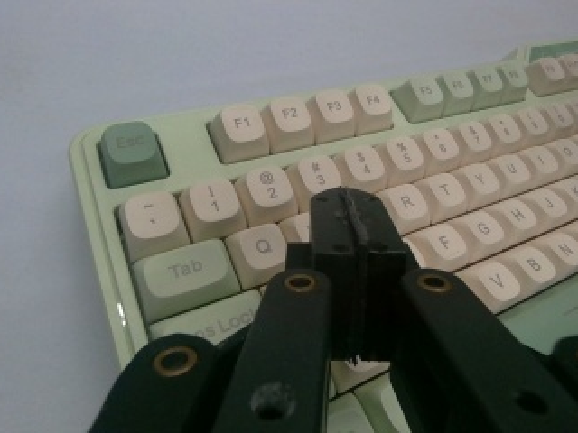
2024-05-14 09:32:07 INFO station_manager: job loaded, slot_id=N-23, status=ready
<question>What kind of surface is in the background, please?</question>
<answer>A plain, pale bluish-grey surface</answer>
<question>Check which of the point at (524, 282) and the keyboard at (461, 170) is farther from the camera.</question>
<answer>keyboard at (461, 170)</answer>
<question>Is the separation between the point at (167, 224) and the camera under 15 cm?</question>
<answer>yes</answer>
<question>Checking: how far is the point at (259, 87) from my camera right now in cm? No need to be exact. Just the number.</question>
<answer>21</answer>
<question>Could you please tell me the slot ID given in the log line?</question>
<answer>The slot ID is N-23.</answer>
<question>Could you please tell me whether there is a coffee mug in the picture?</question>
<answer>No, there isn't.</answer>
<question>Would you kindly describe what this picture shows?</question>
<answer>A black robotic gripper is positioned over a pale green keyboard with cream and green keys, set against a plain pale surface.</answer>
